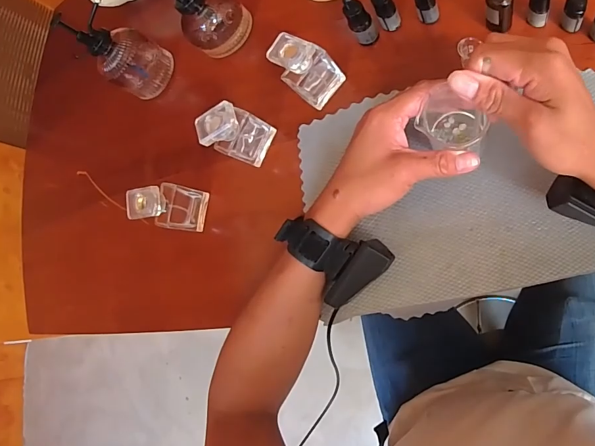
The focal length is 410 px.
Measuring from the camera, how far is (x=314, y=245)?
0.341 metres

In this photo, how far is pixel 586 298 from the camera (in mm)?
481

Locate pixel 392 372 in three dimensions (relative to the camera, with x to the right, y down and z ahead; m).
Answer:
(0.138, 0.231, 0.580)

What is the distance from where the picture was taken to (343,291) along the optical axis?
36.4cm

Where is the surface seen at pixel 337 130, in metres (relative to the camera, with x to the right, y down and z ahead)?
(0.039, -0.095, 0.407)

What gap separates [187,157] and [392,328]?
1.270 ft

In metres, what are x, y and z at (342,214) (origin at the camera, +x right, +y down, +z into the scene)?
(0.037, -0.007, 0.331)

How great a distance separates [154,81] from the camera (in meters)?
0.521

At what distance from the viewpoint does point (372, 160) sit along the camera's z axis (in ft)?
1.043

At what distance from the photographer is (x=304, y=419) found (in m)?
1.173

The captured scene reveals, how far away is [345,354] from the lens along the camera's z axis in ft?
3.721

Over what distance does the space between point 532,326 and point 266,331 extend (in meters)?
0.422

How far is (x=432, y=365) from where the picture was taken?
21.32 inches

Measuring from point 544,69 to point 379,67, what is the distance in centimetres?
24.6

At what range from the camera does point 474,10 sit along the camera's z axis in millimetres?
372

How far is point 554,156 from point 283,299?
24.9 cm
